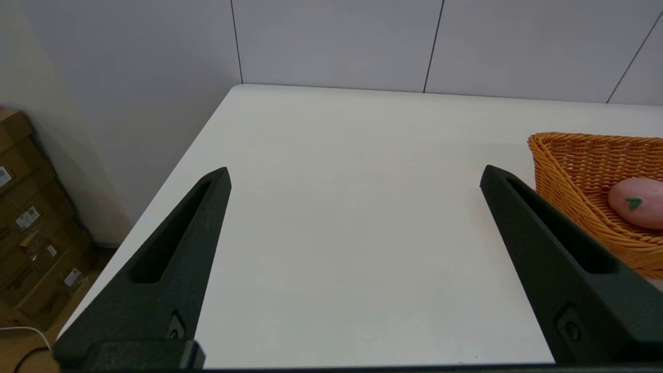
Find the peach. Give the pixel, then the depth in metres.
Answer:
(638, 203), 0.390 metres

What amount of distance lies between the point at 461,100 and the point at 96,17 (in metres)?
0.711

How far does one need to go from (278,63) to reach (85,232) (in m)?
0.839

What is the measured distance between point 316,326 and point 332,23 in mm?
524

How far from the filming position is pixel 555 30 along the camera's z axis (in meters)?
0.606

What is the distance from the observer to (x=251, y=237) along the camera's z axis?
1.231 feet

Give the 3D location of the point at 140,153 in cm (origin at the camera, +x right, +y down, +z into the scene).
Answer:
(-47.5, -9.2, 80.6)

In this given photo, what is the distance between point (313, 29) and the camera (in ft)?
2.011

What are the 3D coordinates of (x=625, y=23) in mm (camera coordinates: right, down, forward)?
(519, -300, 595)

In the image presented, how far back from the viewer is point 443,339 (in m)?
0.299

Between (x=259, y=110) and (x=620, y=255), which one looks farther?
(x=259, y=110)

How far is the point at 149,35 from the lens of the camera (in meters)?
0.624

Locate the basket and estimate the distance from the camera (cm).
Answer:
(564,176), 34.4 cm

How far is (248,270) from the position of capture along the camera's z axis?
34.3 cm

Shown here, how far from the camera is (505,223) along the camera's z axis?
0.357ft

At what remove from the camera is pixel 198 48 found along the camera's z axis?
63.7cm

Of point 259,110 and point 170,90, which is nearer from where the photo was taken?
point 259,110

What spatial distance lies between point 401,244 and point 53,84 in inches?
31.93

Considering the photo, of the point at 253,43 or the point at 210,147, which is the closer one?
the point at 210,147
